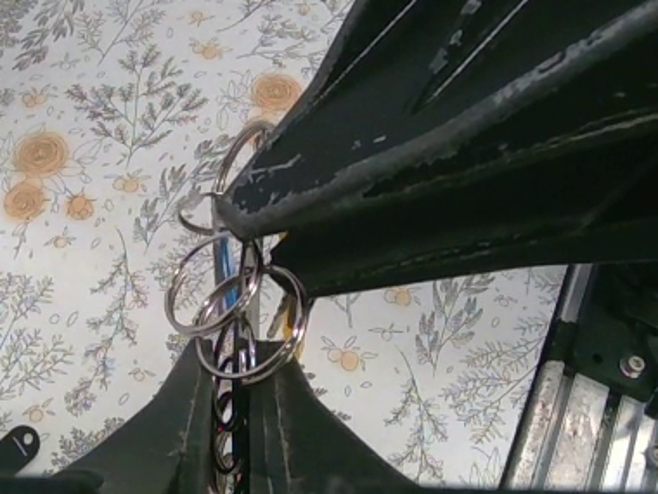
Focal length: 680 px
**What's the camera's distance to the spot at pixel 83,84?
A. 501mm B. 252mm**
A

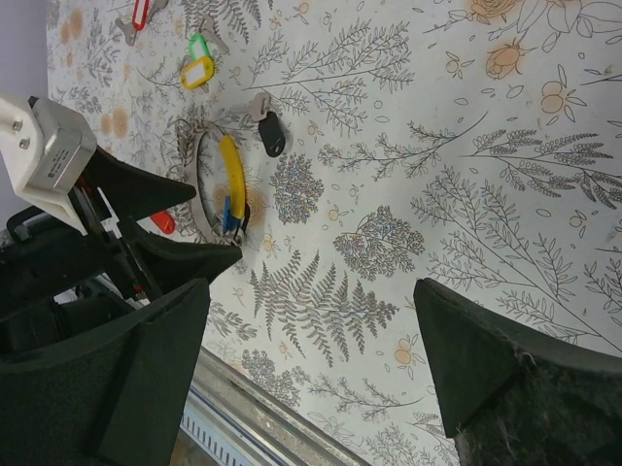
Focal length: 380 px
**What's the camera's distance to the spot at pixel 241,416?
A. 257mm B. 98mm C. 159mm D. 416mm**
D

